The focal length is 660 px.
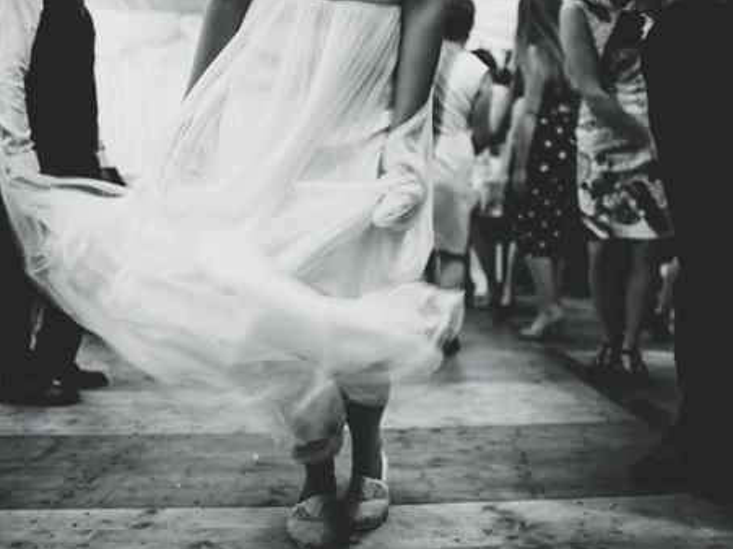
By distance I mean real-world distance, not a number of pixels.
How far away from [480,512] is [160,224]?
897 mm

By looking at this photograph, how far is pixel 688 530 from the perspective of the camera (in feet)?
4.38

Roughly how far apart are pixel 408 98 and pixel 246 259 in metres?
0.45

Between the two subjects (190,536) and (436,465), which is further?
(436,465)

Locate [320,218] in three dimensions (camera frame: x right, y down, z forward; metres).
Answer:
(-0.08, -0.09, 1.10)

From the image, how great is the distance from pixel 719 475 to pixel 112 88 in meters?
8.16

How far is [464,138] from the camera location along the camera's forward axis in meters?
2.95

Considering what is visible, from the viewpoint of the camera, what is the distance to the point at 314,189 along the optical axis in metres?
1.14

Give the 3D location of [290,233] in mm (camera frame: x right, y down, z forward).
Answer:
(-128, -69, 1089)

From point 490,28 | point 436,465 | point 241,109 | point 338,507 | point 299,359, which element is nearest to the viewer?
point 299,359

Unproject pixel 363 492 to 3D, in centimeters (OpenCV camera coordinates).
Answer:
(-1, 45, 135)

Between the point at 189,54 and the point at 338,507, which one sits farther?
the point at 189,54

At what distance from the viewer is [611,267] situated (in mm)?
2497

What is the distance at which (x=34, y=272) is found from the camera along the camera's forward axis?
4.64 ft

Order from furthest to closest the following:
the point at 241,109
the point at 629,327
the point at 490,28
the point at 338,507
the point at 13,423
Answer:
the point at 490,28 > the point at 629,327 > the point at 13,423 > the point at 338,507 > the point at 241,109

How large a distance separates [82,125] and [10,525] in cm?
142

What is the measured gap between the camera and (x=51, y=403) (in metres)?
2.19

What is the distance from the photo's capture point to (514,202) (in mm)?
3627

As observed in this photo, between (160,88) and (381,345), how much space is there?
7.94m

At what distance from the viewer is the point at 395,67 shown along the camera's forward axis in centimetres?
124

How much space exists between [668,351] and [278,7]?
107 inches

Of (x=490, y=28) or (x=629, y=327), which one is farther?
(x=490, y=28)

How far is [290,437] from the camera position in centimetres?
110
